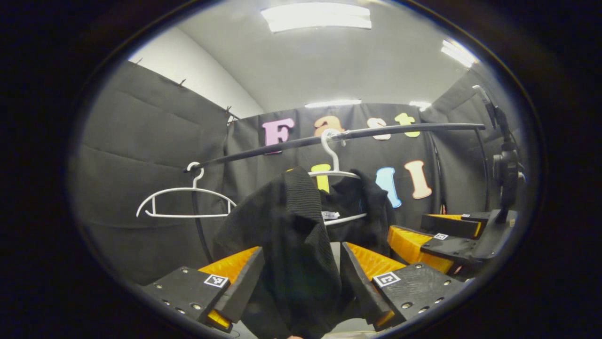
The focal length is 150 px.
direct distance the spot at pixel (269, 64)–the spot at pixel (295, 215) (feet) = 9
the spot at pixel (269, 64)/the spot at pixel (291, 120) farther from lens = spot at pixel (269, 64)
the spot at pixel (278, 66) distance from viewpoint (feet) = 6
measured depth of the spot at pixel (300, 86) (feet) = 8
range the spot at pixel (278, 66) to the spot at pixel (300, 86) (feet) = 2
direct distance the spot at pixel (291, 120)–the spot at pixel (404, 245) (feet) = 4
